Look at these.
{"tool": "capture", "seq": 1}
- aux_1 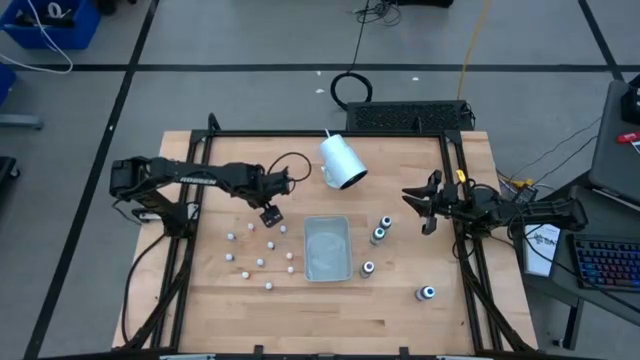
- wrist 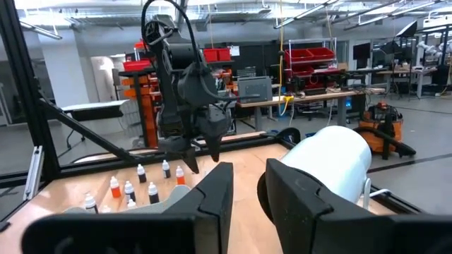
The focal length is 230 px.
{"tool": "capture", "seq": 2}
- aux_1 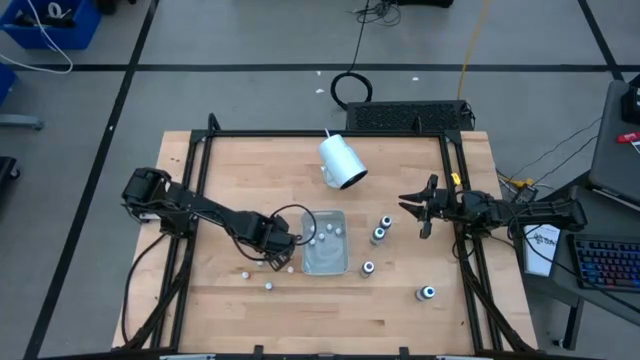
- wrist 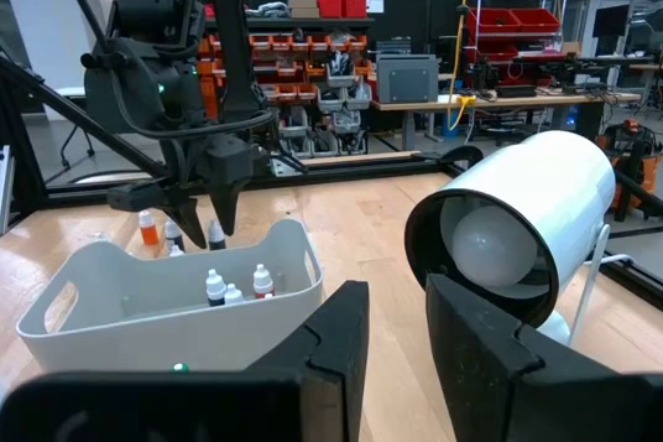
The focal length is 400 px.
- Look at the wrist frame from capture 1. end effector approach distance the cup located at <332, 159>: 132 mm
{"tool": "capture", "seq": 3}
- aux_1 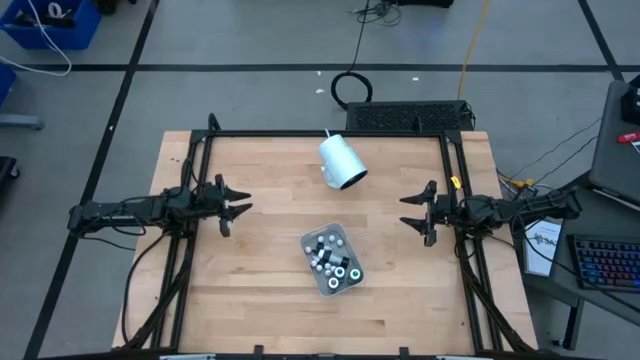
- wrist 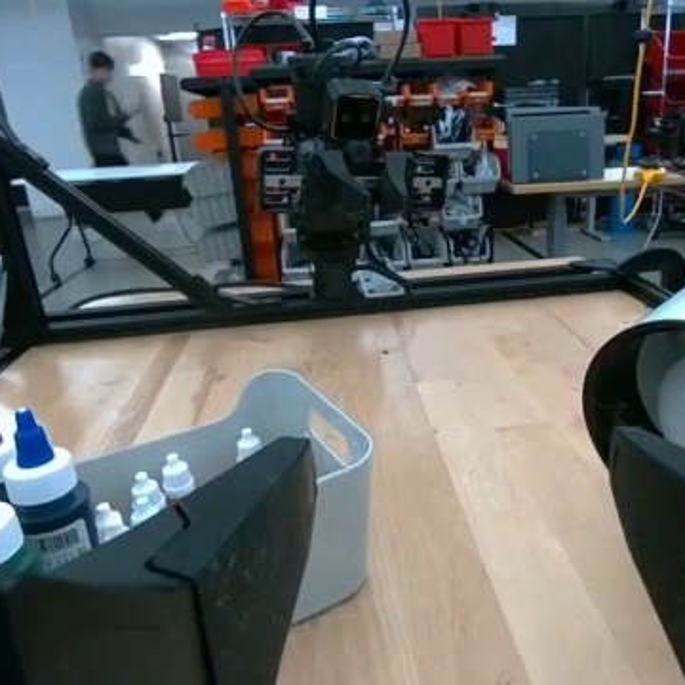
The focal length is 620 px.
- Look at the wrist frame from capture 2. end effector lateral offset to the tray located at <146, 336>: left: 145 mm
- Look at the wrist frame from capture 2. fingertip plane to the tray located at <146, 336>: 115 mm
